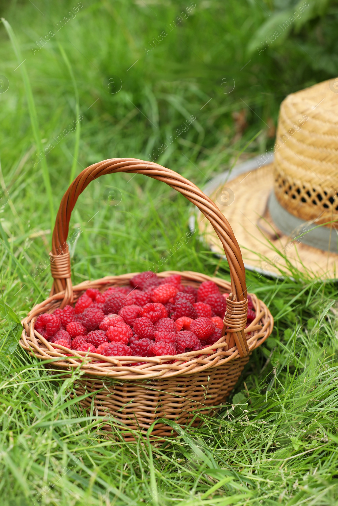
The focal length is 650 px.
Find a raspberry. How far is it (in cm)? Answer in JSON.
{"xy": [114, 349], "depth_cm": 51.1}
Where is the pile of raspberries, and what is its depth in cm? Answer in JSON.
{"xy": [141, 319], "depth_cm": 53.8}
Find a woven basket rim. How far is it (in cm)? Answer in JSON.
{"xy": [151, 364], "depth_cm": 49.1}
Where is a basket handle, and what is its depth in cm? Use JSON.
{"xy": [185, 190], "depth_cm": 50.2}
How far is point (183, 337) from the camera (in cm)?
52.5
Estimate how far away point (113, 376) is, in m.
0.48
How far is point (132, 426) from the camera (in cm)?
51.0
